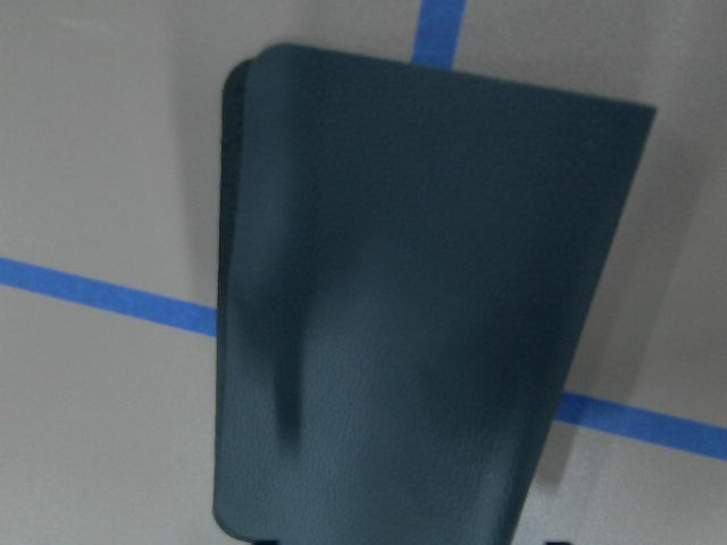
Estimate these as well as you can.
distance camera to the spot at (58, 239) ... 16.7 centimetres
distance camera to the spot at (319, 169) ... 13.5 centimetres
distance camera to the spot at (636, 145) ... 11.9 centimetres
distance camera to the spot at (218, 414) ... 17.3 centimetres
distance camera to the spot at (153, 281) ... 16.5 centimetres
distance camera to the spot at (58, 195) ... 16.2 centimetres
